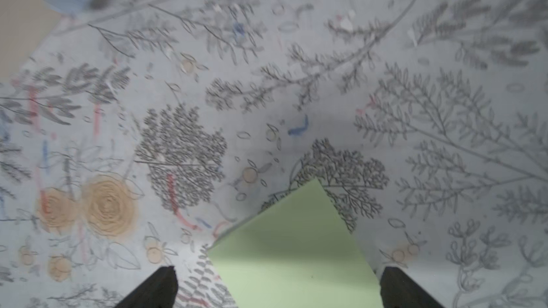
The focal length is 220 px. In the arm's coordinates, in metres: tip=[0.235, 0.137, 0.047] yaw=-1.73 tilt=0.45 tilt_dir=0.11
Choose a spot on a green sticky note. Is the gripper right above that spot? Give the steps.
Green sticky note: at (299, 279)
Spot straight below the gripper: (285, 251)
Error right in the picture ≈ 0.007 m
Error up in the picture ≈ -0.014 m
Picture right, in the arm's axes = (cos(yaw), sin(yaw)) = (cos(-1.73), sin(-1.73)) = (-0.159, -0.987)
Picture up, in the arm's axes = (-sin(yaw), cos(yaw)) = (0.987, -0.159)
Move = error right × picture right + error up × picture up = 0.007 × (-0.159, -0.987) + (-0.014) × (0.987, -0.159) = (-0.015, -0.005) m
Target = tip + move = (0.235, 0.137) + (-0.015, -0.005) = (0.220, 0.132) m
Length of the move = √((-0.015)² + (-0.005)²) = 0.016 m
Lined up (within 0.02 m)? 0.016 < 0.02, so yes
